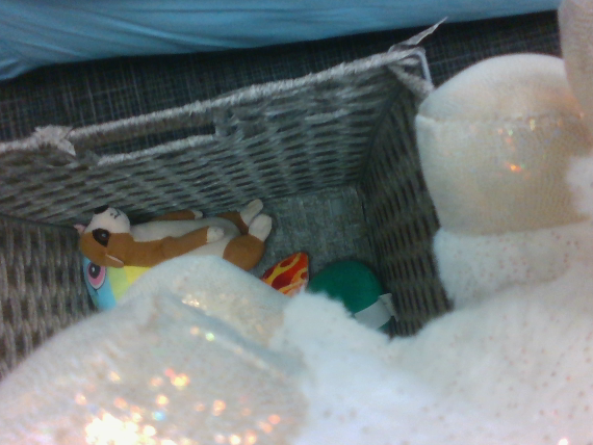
[INFO] sensor-to-spot at pixel <184, 175> distance: 19.4 inches
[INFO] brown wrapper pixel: can't see any brown wrapper
[INFO] range the spot at pixel <333, 88> to the spot at pixel <86, 297>: 14.0 inches
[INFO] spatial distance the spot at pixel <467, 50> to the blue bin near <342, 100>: not found
[INFO] brown plush dog pixel: <168, 241>
